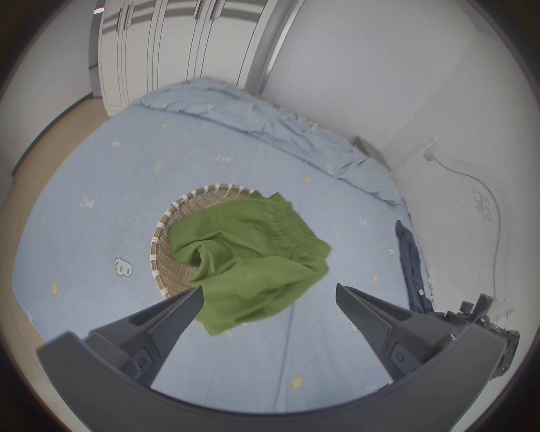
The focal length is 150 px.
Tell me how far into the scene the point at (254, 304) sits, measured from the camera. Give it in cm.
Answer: 19.4 cm
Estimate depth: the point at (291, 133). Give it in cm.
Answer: 61.0 cm
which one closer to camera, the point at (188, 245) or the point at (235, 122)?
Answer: the point at (188, 245)
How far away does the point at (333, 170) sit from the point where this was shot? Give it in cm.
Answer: 64.8 cm
